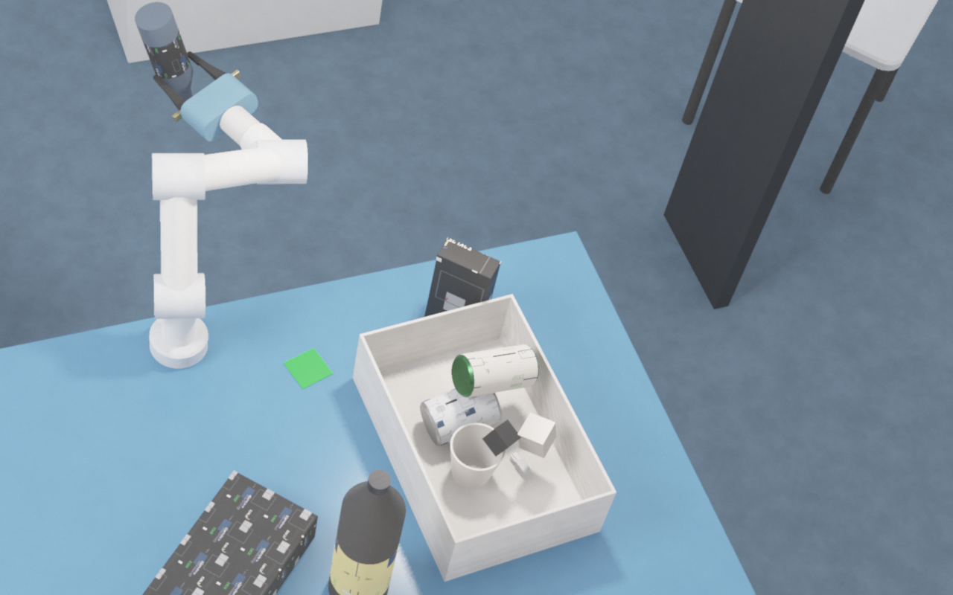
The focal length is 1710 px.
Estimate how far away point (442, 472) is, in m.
2.64
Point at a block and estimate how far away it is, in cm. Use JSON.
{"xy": [537, 435], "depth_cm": 256.5}
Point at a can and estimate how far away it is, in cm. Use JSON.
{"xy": [494, 370], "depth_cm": 257.9}
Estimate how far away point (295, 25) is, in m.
4.20
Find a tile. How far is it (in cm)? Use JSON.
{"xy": [308, 368], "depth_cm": 271.7}
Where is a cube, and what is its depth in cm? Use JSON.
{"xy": [501, 438], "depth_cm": 254.8}
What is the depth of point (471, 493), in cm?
262.4
